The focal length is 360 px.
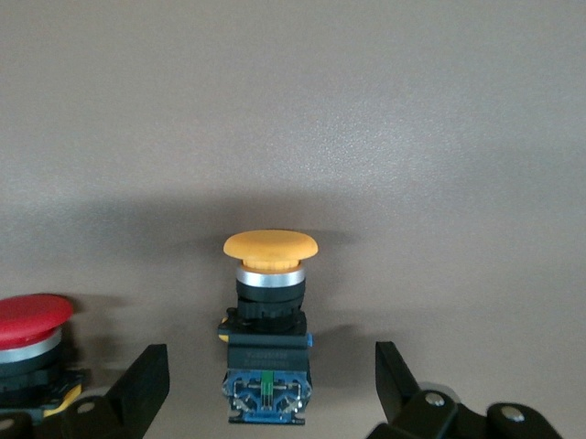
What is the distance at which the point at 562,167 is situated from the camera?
0.166 m

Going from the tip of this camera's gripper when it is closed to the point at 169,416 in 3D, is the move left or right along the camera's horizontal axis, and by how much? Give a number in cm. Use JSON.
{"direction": "left", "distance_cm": 5.1}

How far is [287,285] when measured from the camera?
0.145 m

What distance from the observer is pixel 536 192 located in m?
0.167

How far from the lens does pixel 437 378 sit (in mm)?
175

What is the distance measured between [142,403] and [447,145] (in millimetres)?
165

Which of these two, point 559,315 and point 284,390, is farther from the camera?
point 559,315

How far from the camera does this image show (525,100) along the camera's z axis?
16.3cm

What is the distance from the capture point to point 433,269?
0.170 meters

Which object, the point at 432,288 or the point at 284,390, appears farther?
the point at 432,288

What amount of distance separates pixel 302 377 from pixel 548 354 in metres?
0.126

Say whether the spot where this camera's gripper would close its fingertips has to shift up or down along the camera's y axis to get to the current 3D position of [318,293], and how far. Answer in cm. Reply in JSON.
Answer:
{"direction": "up", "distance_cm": 2.5}

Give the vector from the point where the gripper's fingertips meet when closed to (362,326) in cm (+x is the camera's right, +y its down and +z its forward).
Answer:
(4.4, -0.8, 0.9)

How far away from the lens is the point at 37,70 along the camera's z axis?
15.9cm

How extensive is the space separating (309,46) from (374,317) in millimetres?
131

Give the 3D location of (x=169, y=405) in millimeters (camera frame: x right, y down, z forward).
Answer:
(-62, 92, 175)

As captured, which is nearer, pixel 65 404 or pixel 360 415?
pixel 65 404

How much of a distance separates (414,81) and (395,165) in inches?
1.53

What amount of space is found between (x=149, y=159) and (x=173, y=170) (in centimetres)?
1.2

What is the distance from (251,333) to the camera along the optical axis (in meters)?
0.147

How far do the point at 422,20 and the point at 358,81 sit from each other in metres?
0.040

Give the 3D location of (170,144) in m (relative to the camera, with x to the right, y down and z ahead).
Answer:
(-0.057, -0.035, 0.163)

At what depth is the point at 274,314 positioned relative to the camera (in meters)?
0.146

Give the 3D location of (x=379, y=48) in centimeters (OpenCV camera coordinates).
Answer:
(3.8, -7.9, 16.0)

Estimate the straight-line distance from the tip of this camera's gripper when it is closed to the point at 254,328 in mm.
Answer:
21
